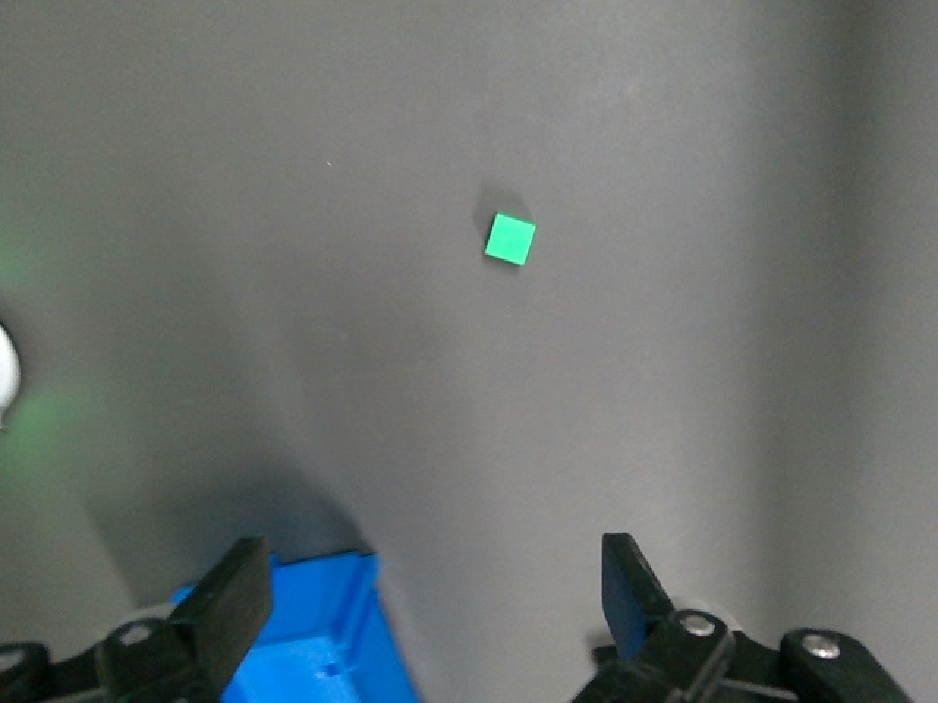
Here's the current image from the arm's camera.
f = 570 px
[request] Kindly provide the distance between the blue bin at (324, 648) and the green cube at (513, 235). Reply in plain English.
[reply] The straight-line distance between the blue bin at (324, 648) and the green cube at (513, 235) is 38.7 cm.
